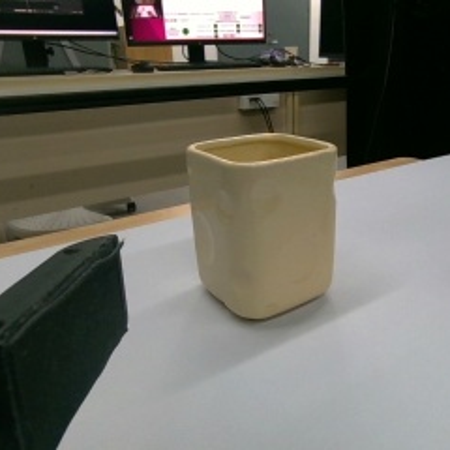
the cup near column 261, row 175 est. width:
9.6 centimeters
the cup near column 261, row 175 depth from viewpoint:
23.0 centimeters
